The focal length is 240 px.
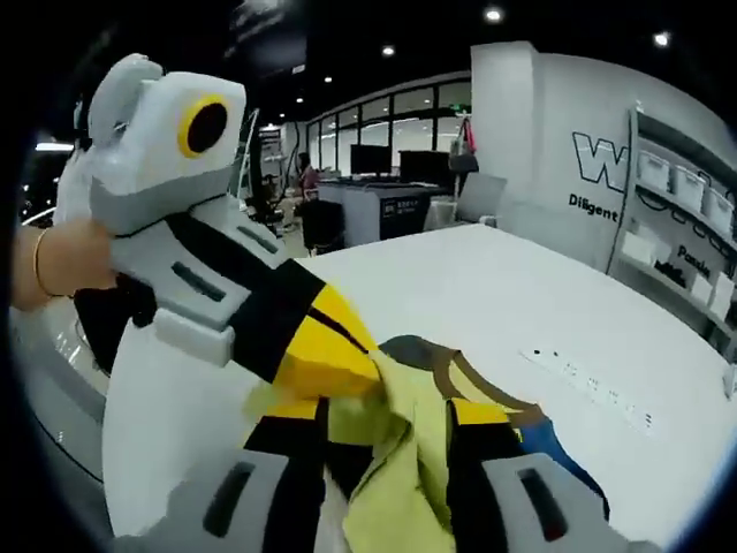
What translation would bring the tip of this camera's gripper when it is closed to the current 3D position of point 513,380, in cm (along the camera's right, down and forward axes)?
(14.6, 5.5, 11.8)

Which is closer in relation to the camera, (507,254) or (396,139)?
(507,254)

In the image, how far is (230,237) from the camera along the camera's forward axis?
9.7cm

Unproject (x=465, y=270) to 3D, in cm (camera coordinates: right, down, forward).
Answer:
(18.7, -4.0, 51.4)

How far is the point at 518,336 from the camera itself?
0.32 metres

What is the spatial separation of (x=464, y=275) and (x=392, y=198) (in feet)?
5.55

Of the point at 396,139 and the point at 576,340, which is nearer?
the point at 576,340

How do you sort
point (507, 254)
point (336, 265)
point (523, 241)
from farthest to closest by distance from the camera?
1. point (523, 241)
2. point (507, 254)
3. point (336, 265)

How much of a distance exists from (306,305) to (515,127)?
2511mm

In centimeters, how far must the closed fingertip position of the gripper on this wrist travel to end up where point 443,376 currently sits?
14.6

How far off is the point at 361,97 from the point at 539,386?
5055 mm

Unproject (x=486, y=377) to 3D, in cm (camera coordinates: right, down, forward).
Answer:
(12.4, 10.4, 25.4)

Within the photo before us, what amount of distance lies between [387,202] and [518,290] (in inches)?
68.21

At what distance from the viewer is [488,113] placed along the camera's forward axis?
176.6cm

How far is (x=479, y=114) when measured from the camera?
6.046 feet

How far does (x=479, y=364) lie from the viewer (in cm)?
27.3

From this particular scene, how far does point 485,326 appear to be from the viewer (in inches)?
13.38

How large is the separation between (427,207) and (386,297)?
204.5 centimetres

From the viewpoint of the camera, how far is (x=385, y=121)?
360.7 cm

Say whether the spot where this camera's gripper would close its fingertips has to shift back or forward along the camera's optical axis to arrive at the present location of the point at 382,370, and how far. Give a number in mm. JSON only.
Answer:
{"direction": "back", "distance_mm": 26}

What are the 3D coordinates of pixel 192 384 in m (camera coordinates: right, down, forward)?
(-0.231, 0.117, 0.215)

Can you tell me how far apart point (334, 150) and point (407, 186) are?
3.77m

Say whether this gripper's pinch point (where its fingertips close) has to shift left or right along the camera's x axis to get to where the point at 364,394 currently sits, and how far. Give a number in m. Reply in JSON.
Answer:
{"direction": "left", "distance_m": 0.018}

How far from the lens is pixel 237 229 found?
10.5 centimetres

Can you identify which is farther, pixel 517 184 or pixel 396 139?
pixel 396 139

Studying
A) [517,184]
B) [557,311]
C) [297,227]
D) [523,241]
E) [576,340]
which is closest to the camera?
[576,340]

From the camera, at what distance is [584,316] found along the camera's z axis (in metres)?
0.36
